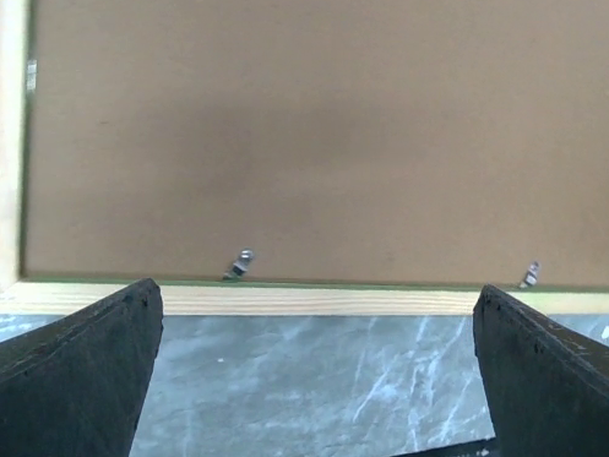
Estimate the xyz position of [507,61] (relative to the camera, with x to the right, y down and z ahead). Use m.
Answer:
(0.126, -0.103, 0.319)

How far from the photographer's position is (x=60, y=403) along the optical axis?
0.319ft

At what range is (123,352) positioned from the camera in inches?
4.88

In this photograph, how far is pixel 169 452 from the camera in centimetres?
29.9

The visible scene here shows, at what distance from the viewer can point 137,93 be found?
0.258 m

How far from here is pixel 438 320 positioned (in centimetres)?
34.0

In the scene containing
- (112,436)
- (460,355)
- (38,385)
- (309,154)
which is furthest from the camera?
(460,355)

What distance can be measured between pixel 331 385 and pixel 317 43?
7.84 inches

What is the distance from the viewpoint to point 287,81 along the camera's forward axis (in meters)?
0.279

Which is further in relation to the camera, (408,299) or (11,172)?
(408,299)

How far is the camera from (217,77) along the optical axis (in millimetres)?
268

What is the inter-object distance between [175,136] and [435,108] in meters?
0.150

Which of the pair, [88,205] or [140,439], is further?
[140,439]

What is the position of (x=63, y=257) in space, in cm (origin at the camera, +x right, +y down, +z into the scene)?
(-11.6, 1.4, 26.2)

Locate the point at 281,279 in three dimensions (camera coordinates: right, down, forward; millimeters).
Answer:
(-12, 29, 299)

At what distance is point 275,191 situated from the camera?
0.288 m

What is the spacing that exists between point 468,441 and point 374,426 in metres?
0.082

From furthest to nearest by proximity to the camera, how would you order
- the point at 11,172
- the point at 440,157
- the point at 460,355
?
1. the point at 460,355
2. the point at 440,157
3. the point at 11,172

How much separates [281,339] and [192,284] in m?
0.064

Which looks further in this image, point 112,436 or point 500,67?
point 500,67

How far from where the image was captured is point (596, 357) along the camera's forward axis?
8.9 cm

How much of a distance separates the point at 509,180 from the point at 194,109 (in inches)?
7.88
